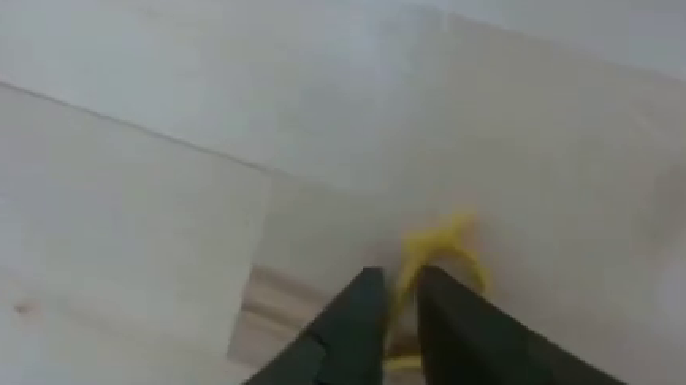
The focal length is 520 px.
Which one is closer up, the surface at (x=301, y=344) or the surface at (x=149, y=34)?
Answer:
the surface at (x=301, y=344)
How far back from the lens is the surface at (x=555, y=37)?
Answer:
about 10.9 centimeters
Kindly provide the distance between the surface at (x=555, y=37) and the surface at (x=92, y=354).
Answer:
about 12.8 centimeters
How far off is the surface at (x=149, y=34) from the surface at (x=205, y=200)?
Answer:
about 4.1 centimeters
At what distance from the camera does the surface at (x=205, y=200) appear?
Answer:
about 12.0 centimeters
Distance, the surface at (x=392, y=222) to the surface at (x=301, y=344)?
Answer:
about 4.8 centimeters
